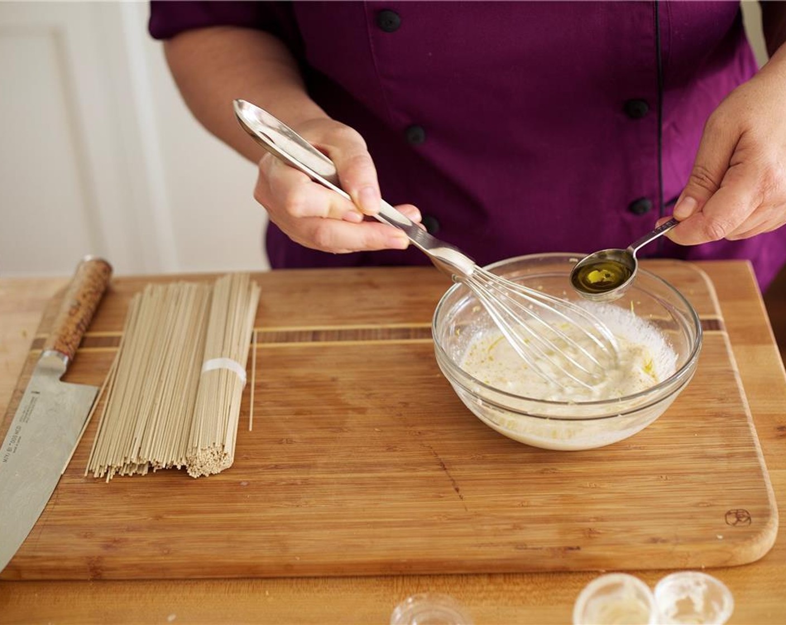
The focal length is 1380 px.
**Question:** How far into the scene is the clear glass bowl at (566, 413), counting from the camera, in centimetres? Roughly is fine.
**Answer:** The depth is 78 cm.

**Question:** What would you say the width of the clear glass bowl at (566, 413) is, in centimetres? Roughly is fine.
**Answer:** 15 cm wide.

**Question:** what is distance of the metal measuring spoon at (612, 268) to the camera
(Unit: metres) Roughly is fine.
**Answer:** Roughly 0.86 m.

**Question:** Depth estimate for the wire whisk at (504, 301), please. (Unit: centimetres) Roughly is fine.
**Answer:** That's 88 cm.

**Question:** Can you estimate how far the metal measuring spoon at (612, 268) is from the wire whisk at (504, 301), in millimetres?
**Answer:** It's about 73 mm.

